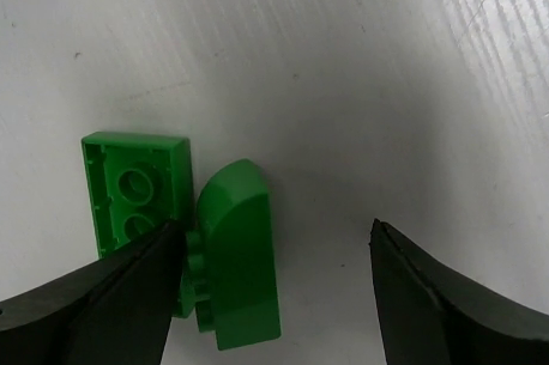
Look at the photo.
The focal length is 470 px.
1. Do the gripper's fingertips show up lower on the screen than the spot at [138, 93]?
yes
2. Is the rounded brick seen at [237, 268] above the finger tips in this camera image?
no
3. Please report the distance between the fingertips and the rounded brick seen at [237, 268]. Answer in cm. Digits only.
2.3
